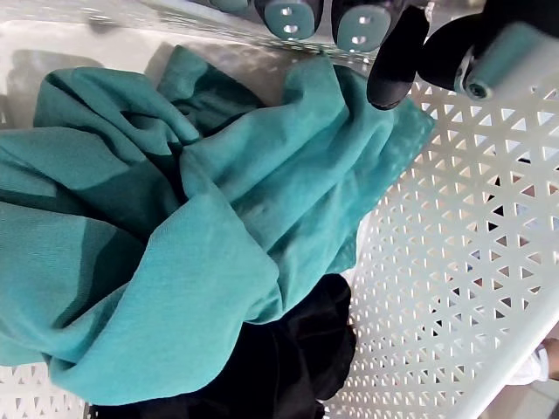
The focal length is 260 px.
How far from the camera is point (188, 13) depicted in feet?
0.300

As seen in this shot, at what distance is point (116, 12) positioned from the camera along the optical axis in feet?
0.318

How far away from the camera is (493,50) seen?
43 mm

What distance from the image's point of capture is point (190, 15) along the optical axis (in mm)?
93

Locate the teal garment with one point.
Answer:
(175, 236)

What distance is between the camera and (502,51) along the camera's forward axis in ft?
0.137

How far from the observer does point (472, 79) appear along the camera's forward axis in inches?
1.90

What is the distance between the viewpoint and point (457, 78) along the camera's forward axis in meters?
0.057
